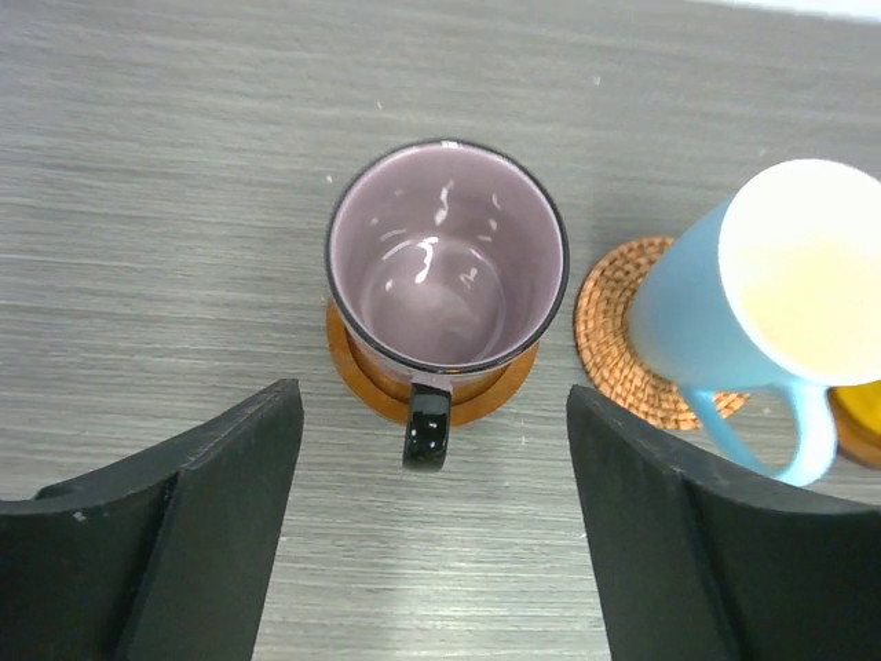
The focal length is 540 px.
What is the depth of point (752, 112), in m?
0.33
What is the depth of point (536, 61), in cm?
32.4
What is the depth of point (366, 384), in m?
0.27
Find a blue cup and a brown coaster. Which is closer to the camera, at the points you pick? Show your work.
Blue cup: pixel (760, 302), depth ~ 20.1 cm
Brown coaster: pixel (620, 375), depth ~ 28.2 cm
Depths: 20.1 < 28.2
Closer: blue cup
